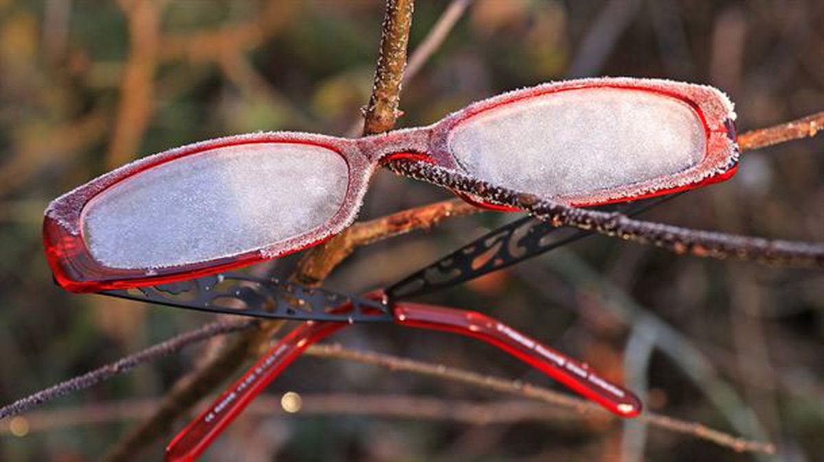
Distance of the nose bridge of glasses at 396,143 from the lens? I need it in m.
0.280 m
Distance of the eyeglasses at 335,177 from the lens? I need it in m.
0.286 m
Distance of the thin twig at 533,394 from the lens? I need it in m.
0.361 m
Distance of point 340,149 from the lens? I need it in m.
0.285 m
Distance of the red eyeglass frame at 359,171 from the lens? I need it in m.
0.282 m
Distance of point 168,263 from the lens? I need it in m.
0.271 m
